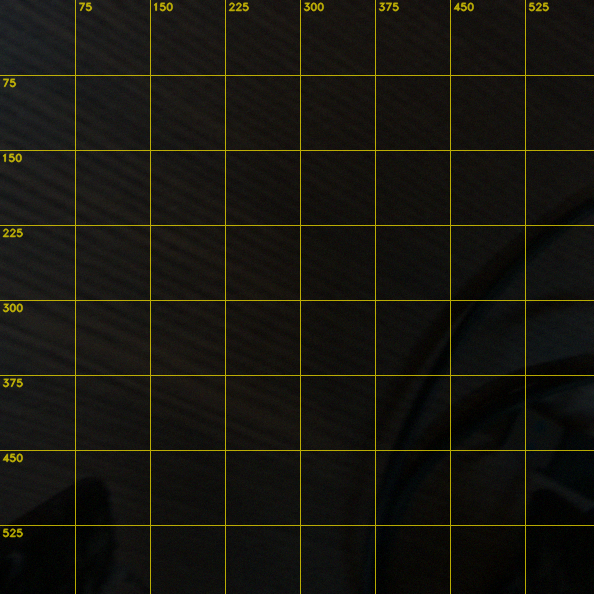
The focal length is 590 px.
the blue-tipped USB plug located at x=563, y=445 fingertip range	0.080 metres
